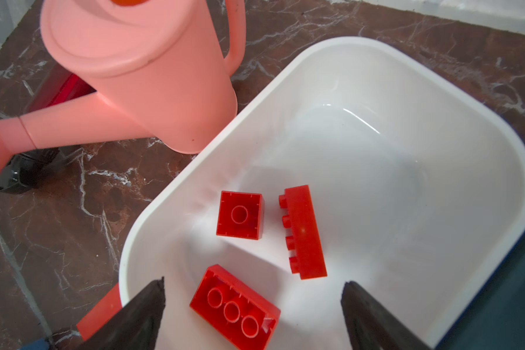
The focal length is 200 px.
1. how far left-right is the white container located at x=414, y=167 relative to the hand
14.7 centimetres right
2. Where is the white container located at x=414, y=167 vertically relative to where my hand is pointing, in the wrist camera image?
1.6 centimetres up
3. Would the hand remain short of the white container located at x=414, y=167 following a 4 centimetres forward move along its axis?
yep
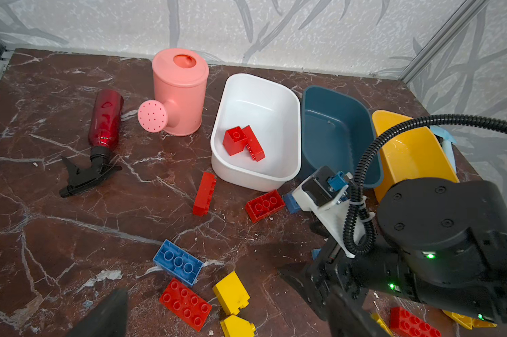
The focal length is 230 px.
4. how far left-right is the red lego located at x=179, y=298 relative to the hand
5.9 centimetres left
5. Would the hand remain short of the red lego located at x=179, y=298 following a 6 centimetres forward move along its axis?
yep
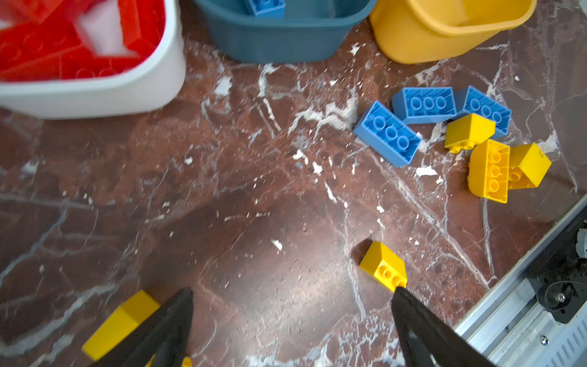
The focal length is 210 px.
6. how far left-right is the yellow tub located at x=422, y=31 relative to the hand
12.7 centimetres right
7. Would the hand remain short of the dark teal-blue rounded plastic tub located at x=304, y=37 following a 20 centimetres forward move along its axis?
nope
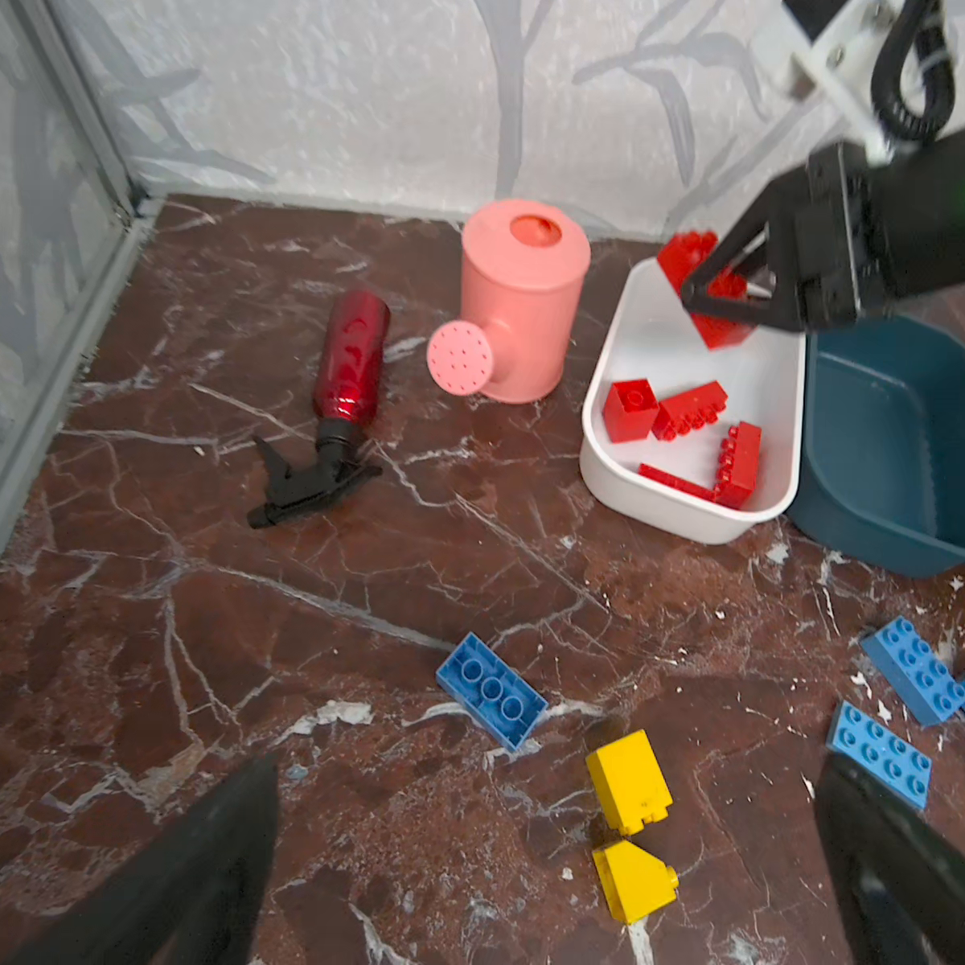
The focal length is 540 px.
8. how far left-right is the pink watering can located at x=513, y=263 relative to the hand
1.7 centimetres left
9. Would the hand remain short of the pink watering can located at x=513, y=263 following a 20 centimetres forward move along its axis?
yep
